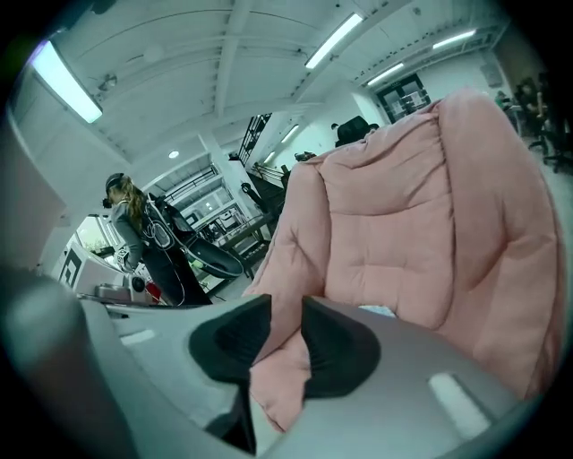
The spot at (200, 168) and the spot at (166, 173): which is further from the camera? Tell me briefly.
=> The spot at (200, 168), I'd say.
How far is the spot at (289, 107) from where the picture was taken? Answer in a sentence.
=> That's 2.94m.
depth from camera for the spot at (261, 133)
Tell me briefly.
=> 4.38m from the camera.
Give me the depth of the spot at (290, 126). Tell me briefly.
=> Approximately 4.42m.
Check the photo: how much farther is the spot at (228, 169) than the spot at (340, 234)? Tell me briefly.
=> 1.88m farther.
